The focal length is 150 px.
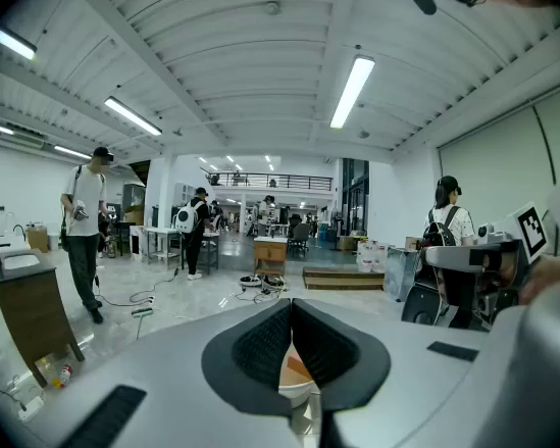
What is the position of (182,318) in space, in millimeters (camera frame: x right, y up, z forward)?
(-1125, -1079, 1447)

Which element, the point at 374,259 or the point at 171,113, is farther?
the point at 374,259

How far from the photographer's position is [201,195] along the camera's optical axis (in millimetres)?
2618

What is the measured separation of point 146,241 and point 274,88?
4057mm

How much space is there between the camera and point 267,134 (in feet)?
9.801

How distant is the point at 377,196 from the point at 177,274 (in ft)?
16.943

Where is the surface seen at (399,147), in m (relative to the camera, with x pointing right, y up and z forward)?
(2.555, 1.660, 2.578)

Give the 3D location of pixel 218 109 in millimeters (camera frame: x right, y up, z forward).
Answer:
(-1065, 1941, 2187)

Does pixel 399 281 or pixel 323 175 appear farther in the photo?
pixel 323 175

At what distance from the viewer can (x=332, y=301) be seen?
2.119 m

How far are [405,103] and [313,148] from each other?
194.4 centimetres

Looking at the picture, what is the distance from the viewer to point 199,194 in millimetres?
2608

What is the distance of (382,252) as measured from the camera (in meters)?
2.887

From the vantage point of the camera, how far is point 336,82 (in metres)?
1.451

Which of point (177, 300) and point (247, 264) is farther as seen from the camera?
point (247, 264)

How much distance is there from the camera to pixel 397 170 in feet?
9.307

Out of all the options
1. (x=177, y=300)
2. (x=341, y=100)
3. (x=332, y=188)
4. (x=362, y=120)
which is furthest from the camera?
(x=332, y=188)

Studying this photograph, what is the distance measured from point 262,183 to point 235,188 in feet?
3.268

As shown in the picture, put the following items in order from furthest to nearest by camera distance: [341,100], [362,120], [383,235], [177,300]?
[383,235], [362,120], [177,300], [341,100]

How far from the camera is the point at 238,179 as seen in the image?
212.65 inches

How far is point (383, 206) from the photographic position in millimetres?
3502

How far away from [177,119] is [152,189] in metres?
2.201

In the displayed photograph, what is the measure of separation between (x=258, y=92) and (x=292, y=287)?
124.82 inches
